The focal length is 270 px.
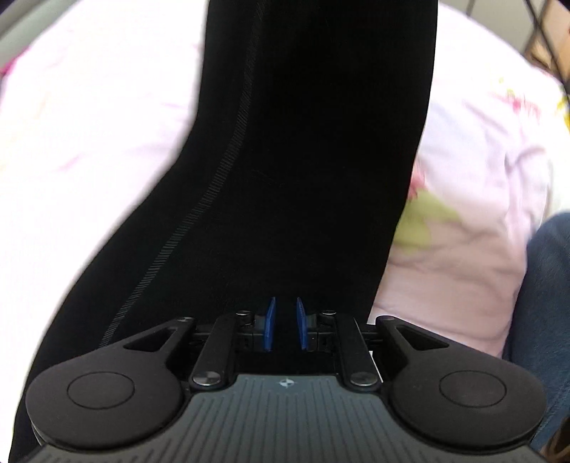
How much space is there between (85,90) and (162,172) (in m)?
0.282

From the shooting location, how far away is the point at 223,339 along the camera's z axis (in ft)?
0.266

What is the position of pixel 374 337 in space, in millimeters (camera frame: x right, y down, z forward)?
(33, 38, 92)

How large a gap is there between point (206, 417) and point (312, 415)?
0.077 feet

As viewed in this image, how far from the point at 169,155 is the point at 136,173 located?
0.042 metres

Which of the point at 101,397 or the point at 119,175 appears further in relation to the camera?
the point at 119,175

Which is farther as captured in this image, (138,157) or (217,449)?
(138,157)

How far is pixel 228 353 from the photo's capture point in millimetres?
73

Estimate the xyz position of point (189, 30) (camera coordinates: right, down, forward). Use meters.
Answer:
(-0.172, -0.360, 0.333)

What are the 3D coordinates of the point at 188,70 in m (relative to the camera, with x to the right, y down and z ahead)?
(-0.140, -0.234, 0.299)

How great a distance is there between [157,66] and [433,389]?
1.505 ft

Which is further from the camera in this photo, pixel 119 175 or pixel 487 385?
pixel 119 175

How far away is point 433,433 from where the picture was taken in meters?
0.037

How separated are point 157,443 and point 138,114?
1.170 ft

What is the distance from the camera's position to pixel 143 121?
274 millimetres

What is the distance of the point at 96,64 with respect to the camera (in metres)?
0.316

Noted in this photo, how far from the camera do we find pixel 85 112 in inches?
11.11

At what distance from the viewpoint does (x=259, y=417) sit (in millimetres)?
48

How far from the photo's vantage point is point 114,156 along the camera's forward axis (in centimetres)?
25.9

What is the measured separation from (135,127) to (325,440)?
0.353 m

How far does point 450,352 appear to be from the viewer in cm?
6.4
